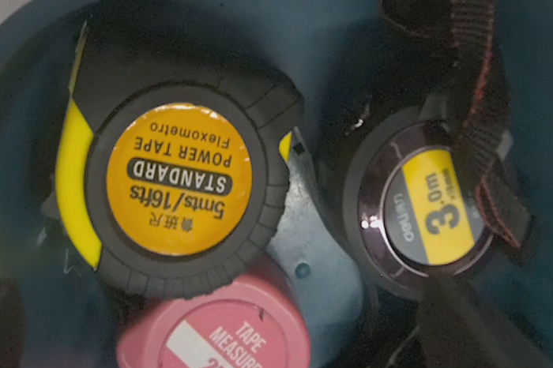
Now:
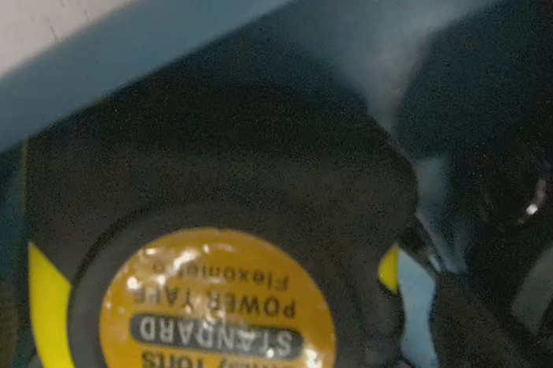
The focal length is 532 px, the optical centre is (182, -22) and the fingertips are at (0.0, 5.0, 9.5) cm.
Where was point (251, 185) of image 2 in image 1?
[214, 82]
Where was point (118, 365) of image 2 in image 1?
[114, 194]
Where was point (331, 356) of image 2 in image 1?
[247, 196]
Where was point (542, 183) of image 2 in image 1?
[367, 107]
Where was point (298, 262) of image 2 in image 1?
[236, 130]
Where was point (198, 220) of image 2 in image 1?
[181, 98]
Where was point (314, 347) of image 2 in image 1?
[237, 189]
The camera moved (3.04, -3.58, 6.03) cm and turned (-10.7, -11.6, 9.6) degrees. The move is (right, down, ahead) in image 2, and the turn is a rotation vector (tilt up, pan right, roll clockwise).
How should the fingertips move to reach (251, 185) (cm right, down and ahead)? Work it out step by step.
In image 1: (214, 82)
Lens distortion: small
Without the rotation = (214, 82) rotated by (10.7, 11.6, -9.6) degrees = (332, -33)
Disparity in y = -33 − 185 = -218 px
Pixels from centre = -33 − (-22) = -11 px
Depth = (focal length × move down − pixels from centre × move ahead) / disparity = (532 × (-3.58) − (-11) × 6.03) / (-218) = (-1904.56 − (-66.33)) / (-218) = -1838.23 / (-218) = 8.4 cm
Right of the camera ≈ 1.1 cm
Down from the camera ≈ 3.1 cm
From the fingertips = (right, down, depth) − fingertips = (1.1, 3.1, 8.4) − (0.0, 5.0, 9.5) = (1.1, -1.9, -1.1) cm
If I closed now, would that point be between the fingertips? no
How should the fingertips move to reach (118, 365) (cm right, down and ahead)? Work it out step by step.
In image 1: (114, 194)
Lens distortion: small
Without the rotation = (114, 194) rotated by (10.7, 11.6, -9.6) degrees = (250, 84)
Disparity in y = 84 − 365 = -281 px
Pixels from centre = 84 − (-22) = 106 px
Depth = (focal length × move down − pixels from centre × move ahead) / disparity = (532 × (-3.58) − 106 × 6.03) / (-281) = (-1904.56 − 639.18) / (-281) = -2543.74 / (-281) = 9.1 cm
Right of the camera ≈ -1.1 cm
Down from the camera ≈ 6.2 cm
From the fingertips = (right, down, depth) − fingertips = (-1.1, 6.2, 9.1) − (0.0, 5.0, 9.5) = (-1.1, 1.2, -0.4) cm
If I closed now, would that point be between the fingertips? yes
